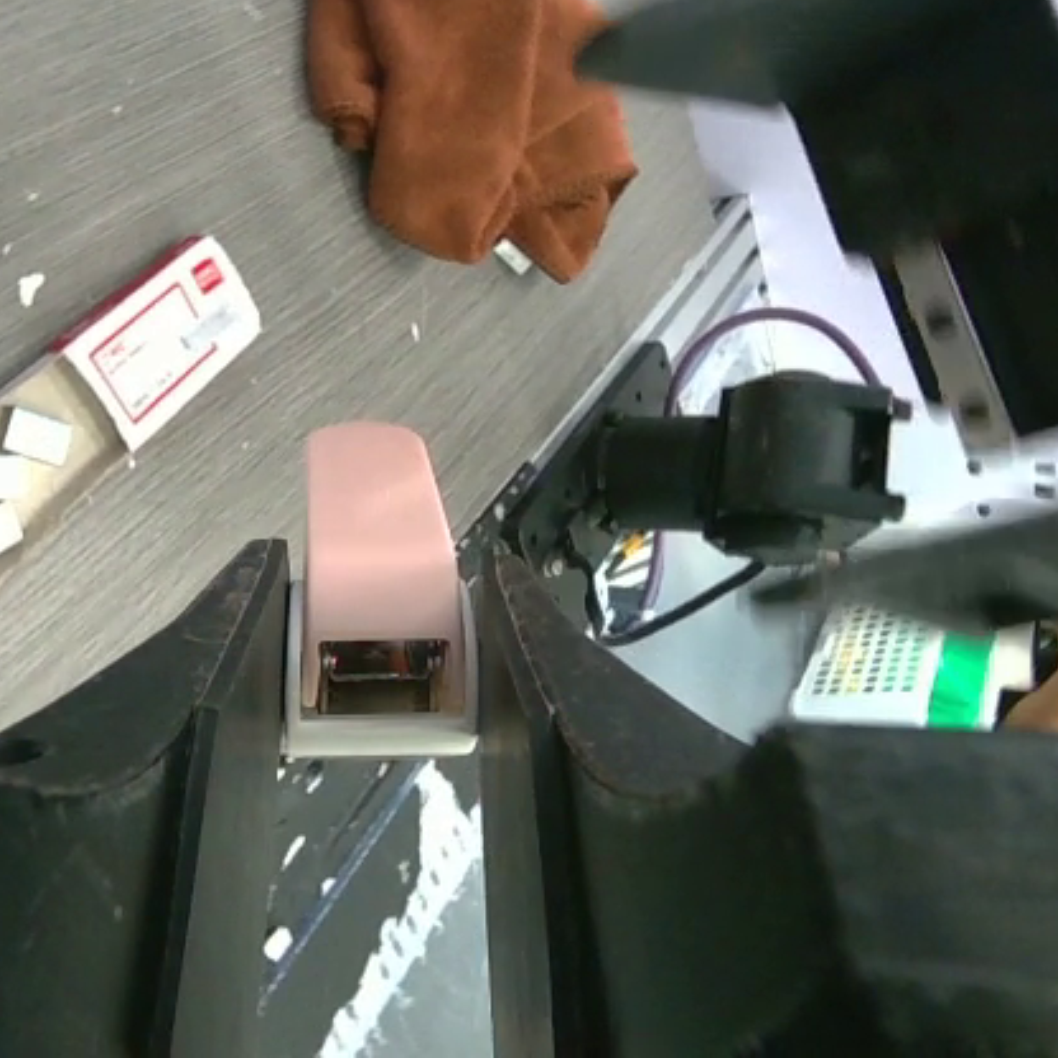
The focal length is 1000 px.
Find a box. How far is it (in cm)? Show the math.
Position in the image: (153, 344)
Edge pixels: (36, 362), (120, 464)
Size in pixels = √((120 − 36)² + (464 − 362)²) = 132 px
True size ≈ 4.2 cm
Distance = focal length × true size ÷ size in pixels = 1000 × 4.2 ÷ 132 = 31.8 cm
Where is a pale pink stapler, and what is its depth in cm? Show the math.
Position in the image: (380, 614)
Edge pixels: (293, 590), (466, 590)
Size in pixels = 466 − 293 = 173 px
True size ≈ 2.4 cm
Distance = focal length × true size ÷ size in pixels = 1000 × 2.4 ÷ 173 = 13.9 cm
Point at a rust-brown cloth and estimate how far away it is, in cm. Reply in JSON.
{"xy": [448, 29], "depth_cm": 38.3}
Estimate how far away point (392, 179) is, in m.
0.395
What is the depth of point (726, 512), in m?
0.474
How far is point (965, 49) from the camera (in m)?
0.186
